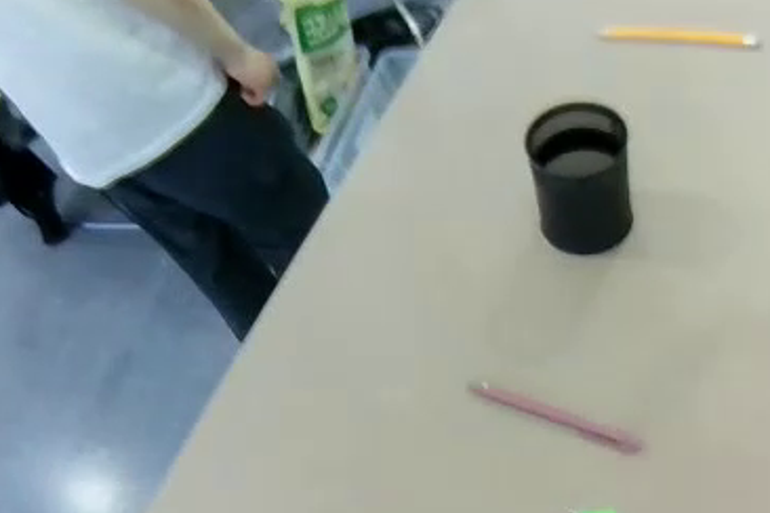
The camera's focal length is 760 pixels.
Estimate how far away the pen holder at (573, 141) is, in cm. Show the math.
True size ≈ 12.4 cm
Edges: (573, 103), (584, 252)
Apparent size = √((584 − 573)² + (252 − 103)²) = 149 px
Depth = focal length × true size ÷ apparent size = 760 × 12.4 ÷ 149 = 63.2 cm
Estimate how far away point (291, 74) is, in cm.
207.9
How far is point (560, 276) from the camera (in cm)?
62.4
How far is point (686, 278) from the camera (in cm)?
58.2
